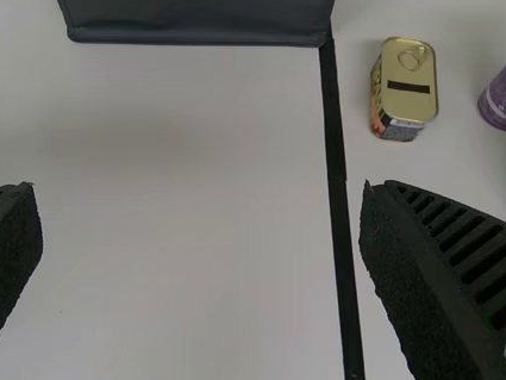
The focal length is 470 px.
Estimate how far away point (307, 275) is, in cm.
42.9
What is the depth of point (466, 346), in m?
0.066
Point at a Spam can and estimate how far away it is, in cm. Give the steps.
Pixel: (404, 75)
Edge pixels: (404, 38), (404, 141)
Size in the image = 141 − 38 = 103 px
True size ≈ 10.9 cm
Depth = focal length × true size / size in the image = 470 × 10.9 / 103 = 49.7 cm
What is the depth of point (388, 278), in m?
0.096
